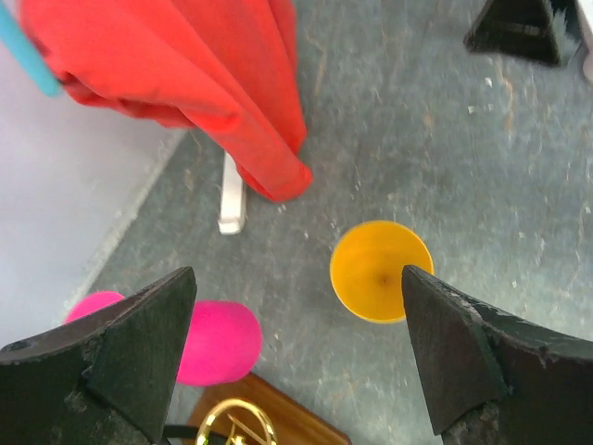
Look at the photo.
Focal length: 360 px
Which way should the gripper move sideways to back away from the yellow cup at (x=372, y=255), right or left, from the camera's view?
Answer:
Left.
Swiping on a touchscreen showing this image from the yellow cup at (x=372, y=255) straight over to the white stand leg at (x=232, y=222), would the swipe go left or right?
Answer:
Left.
Sweeping right in the camera image, does the gripper travel toward or away from the white stand leg at (x=232, y=222)?
Answer:
Away from.
